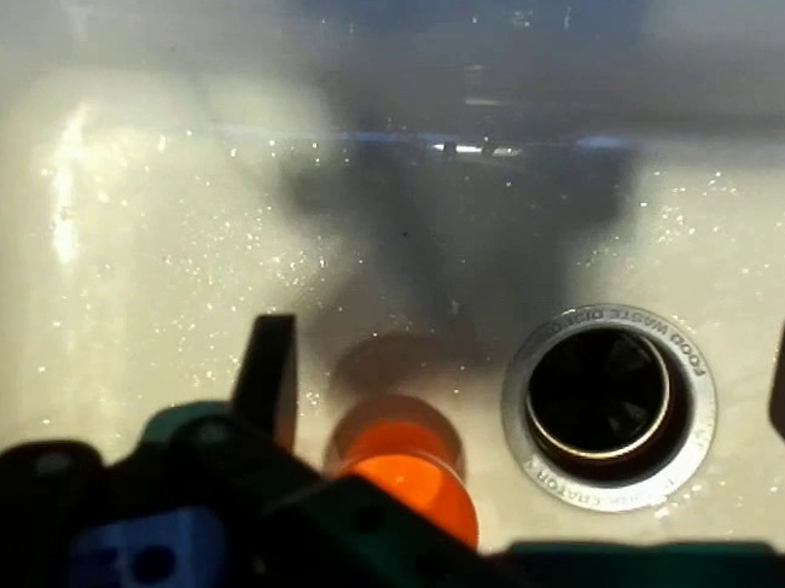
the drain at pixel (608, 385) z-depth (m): 0.49
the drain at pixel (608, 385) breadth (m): 0.11
